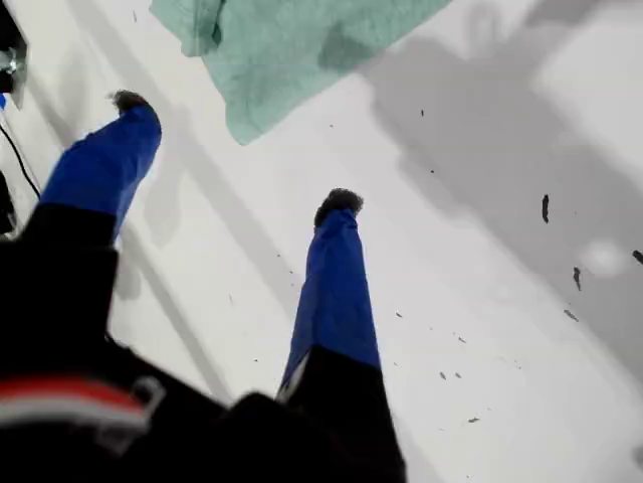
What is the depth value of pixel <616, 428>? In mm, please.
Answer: 214 mm
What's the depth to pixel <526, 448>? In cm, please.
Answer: 24.7 cm
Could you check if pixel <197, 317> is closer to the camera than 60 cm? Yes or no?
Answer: yes
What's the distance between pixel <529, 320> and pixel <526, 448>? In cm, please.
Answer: 7.1 cm
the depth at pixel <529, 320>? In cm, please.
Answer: 22.5 cm
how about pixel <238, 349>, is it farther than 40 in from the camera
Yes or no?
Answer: no
